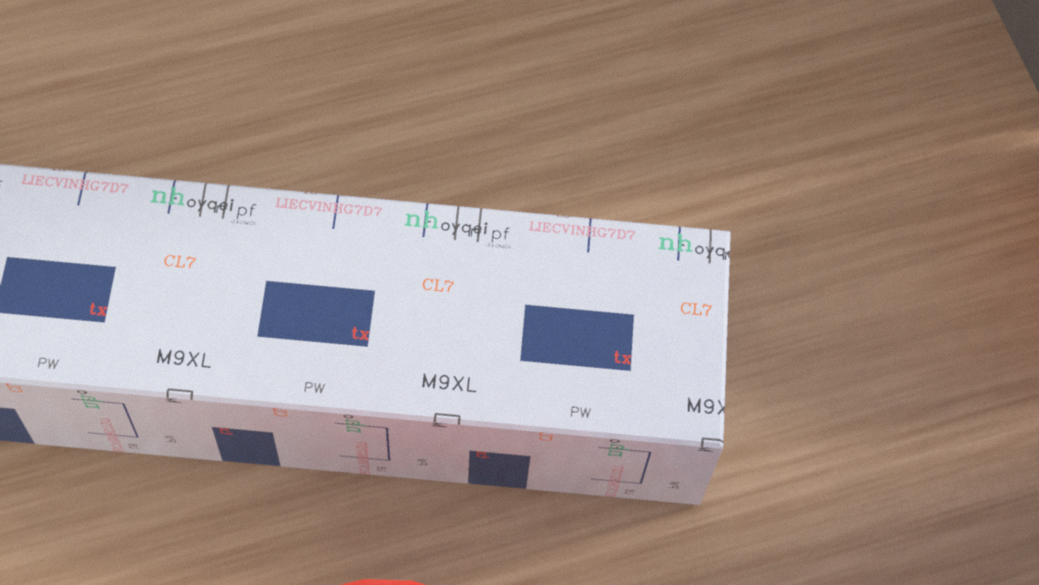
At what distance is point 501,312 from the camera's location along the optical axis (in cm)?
34.5

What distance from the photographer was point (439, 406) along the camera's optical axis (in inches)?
13.22

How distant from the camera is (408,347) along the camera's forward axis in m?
0.341

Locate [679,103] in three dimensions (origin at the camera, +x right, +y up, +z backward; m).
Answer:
(0.037, 0.044, -0.408)

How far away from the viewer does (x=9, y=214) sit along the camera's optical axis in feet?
1.147

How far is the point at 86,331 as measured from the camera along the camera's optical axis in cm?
33.9

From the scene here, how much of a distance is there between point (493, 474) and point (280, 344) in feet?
0.172

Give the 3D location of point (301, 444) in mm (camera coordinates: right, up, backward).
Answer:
(-43, -30, -352)

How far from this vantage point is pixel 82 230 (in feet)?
1.144

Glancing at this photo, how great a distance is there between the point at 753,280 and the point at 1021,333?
0.195ft

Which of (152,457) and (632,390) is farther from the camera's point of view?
(152,457)

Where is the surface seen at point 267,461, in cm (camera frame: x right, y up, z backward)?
(-5.2, -3.5, -36.3)

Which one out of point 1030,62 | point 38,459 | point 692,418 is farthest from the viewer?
point 1030,62

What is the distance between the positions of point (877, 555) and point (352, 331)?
117 mm

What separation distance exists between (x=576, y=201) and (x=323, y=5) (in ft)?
0.256

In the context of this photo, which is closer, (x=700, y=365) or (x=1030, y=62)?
(x=700, y=365)

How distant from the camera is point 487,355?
0.341 metres

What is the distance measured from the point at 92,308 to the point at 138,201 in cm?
2.5

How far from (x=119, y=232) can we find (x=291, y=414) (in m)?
0.051

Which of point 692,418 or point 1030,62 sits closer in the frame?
point 692,418

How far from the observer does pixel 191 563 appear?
356mm

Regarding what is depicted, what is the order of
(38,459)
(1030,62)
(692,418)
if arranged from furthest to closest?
(1030,62) → (38,459) → (692,418)

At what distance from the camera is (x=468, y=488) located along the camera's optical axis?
365 mm
